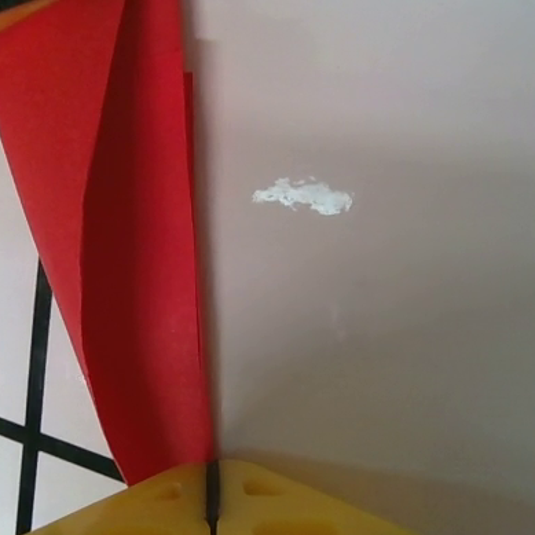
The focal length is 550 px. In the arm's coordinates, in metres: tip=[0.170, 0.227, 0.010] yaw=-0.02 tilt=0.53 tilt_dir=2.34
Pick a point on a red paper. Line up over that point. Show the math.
Red paper: pixel (81, 80)
Spot straight below the gripper: (220, 484)
Gap right in the image ≈ -0.020 m
Gap up in the image ≈ 0.070 m
Image right, in the arm's axes = (cos(yaw), sin(yaw)) = (cos(-0.02), sin(-0.02)) = (1.000, -0.020)
Image up, in the arm's axes = (-sin(yaw), cos(yaw)) = (0.020, 1.000)
Move = gap right × image right + gap up × image up = -0.020 × (1.000, -0.020) + 0.070 × (0.020, 1.000) = (-0.019, 0.070) m
Goal = tip + move = (0.170, 0.227) + (-0.019, 0.070) = (0.151, 0.297) m
Length of the move = √((-0.019)² + 0.070²) = 0.073 m
Lined up to begin with (within 0.02 m)? 0.073 ≥ 0.02, so no
